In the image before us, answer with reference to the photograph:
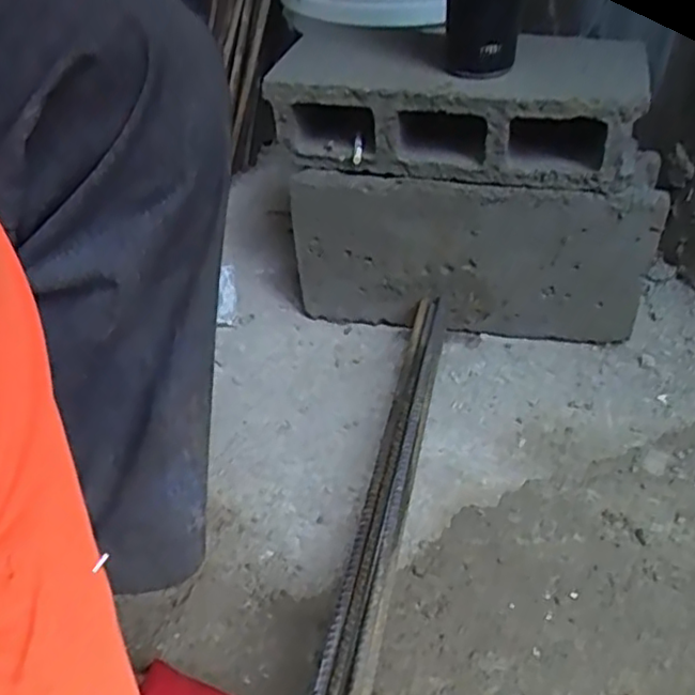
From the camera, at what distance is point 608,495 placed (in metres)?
0.691

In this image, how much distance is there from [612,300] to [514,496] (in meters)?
0.279

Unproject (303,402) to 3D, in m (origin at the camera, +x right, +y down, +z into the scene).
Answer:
(-0.051, 0.063, 0.811)

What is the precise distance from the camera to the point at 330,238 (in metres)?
0.864

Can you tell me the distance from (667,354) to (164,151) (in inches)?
28.26

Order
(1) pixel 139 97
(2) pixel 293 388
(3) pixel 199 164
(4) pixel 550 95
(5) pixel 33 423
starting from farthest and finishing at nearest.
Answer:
1. (2) pixel 293 388
2. (4) pixel 550 95
3. (3) pixel 199 164
4. (1) pixel 139 97
5. (5) pixel 33 423

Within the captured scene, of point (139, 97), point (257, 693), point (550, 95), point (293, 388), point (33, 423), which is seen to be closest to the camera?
point (33, 423)

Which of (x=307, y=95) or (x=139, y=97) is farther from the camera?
(x=307, y=95)

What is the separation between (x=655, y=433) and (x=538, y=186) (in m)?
0.292

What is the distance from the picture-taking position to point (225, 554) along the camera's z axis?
2.141 ft

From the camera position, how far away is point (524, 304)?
84.3cm

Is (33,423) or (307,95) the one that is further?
(307,95)

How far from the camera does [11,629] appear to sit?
0.782 ft

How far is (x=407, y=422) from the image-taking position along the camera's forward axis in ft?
2.272

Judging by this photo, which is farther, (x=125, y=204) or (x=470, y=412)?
(x=470, y=412)

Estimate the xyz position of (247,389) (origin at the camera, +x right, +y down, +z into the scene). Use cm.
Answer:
(-11.7, 4.9, 82.0)

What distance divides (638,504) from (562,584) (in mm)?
122

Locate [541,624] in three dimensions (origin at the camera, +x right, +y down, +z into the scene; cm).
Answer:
(16.5, 23.6, 59.9)

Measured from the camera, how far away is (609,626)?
597mm

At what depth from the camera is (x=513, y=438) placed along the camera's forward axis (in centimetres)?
75.1

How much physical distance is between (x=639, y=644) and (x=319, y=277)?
21.12 inches

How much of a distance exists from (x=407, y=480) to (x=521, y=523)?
13.3 cm

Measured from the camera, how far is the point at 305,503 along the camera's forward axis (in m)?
0.700
